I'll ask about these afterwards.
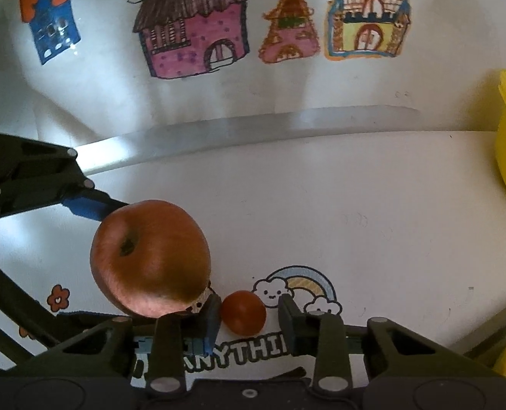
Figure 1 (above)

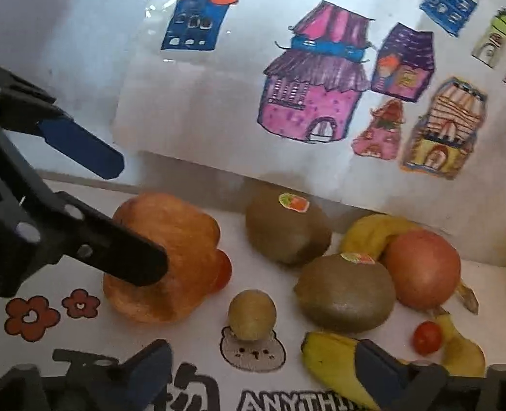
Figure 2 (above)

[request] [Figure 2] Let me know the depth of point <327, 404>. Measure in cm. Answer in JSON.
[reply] {"answer_cm": 16.7}
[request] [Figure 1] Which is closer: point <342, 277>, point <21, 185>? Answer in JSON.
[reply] {"answer": "point <21, 185>"}
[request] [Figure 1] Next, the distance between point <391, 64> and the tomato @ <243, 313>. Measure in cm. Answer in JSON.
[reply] {"answer_cm": 23.6}
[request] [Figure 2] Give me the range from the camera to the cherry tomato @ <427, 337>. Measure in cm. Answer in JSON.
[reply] {"answer_cm": 21.2}
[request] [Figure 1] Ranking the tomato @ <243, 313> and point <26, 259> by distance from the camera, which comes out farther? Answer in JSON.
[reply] {"answer": "point <26, 259>"}
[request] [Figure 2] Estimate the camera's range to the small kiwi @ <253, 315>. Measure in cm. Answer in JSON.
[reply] {"answer_cm": 18.2}
